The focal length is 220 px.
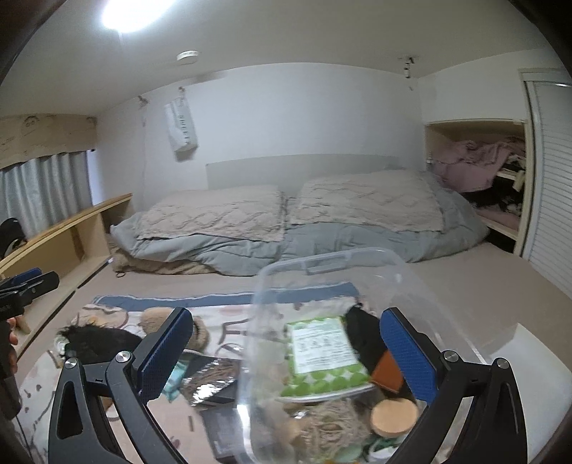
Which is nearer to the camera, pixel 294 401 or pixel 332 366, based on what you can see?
pixel 294 401

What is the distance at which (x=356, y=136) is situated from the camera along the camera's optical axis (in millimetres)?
1125

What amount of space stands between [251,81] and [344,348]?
1287 millimetres

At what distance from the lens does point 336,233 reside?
81.7 cm

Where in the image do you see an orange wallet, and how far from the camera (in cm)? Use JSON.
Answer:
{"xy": [388, 369], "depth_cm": 25.8}

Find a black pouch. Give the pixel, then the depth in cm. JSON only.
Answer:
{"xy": [361, 328], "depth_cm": 36.6}

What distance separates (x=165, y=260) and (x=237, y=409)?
71.1 cm

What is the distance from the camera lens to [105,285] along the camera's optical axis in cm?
70.3

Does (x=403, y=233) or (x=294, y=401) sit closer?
(x=294, y=401)

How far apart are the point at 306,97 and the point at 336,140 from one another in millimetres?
304

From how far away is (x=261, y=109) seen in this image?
1.036 metres

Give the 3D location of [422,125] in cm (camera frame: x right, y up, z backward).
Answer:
(88.3, 79.5, -109.2)

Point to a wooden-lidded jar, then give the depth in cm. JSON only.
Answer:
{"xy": [393, 414], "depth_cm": 20.5}

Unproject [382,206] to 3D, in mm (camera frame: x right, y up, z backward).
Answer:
(393, 161, -849)

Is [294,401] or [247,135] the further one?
[247,135]

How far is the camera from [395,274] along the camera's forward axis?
36.5 cm

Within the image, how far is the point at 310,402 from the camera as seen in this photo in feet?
0.811

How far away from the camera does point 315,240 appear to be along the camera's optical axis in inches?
31.64

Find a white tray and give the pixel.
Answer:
(536, 386)

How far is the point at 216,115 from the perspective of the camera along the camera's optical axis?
3.355ft

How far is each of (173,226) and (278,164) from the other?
65.1 centimetres

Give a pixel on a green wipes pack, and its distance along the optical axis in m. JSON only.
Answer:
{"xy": [322, 353], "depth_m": 0.302}
